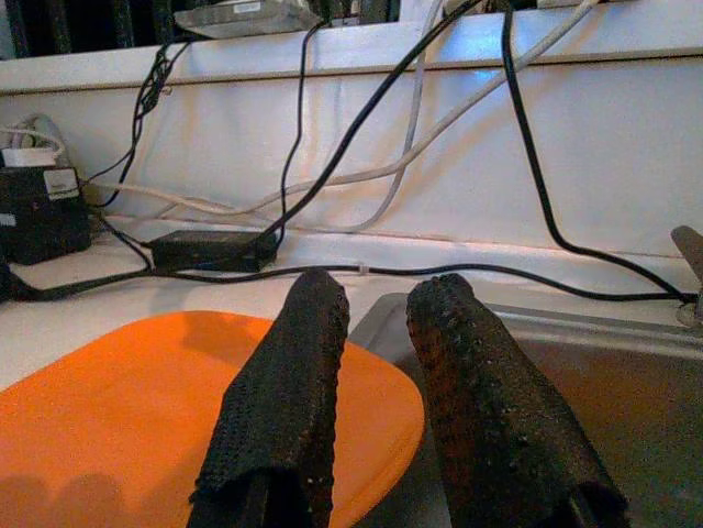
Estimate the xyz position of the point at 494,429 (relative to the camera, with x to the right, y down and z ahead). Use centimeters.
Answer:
(2.1, 2.4, 6.2)

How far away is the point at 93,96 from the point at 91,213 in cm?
14.8

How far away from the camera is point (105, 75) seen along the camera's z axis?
0.513 metres

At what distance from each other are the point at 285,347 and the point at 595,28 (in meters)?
0.378

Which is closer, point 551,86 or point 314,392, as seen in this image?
point 314,392

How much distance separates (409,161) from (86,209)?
427 millimetres

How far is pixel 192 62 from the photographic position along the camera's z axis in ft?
1.532

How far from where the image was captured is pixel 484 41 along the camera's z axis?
36.0 centimetres

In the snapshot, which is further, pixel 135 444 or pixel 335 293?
pixel 135 444

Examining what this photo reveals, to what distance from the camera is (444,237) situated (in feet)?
1.444

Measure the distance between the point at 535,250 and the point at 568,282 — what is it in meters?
0.041

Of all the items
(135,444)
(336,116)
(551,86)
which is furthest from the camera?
(336,116)

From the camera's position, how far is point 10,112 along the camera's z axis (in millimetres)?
611

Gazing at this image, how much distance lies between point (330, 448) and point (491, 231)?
1.272 feet

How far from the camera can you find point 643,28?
32.2 cm

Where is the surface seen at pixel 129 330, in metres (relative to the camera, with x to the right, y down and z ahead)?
(-0.156, 0.050, 0.307)

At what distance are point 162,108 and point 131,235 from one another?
0.527 feet

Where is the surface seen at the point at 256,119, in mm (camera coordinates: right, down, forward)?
(-101, -152, 473)

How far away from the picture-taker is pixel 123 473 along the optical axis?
0.196 meters

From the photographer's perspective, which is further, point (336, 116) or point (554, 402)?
point (336, 116)

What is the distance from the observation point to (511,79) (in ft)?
0.986

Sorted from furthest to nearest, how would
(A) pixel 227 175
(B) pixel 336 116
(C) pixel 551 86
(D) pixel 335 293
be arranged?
1. (A) pixel 227 175
2. (B) pixel 336 116
3. (C) pixel 551 86
4. (D) pixel 335 293

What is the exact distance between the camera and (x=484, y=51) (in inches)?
14.28
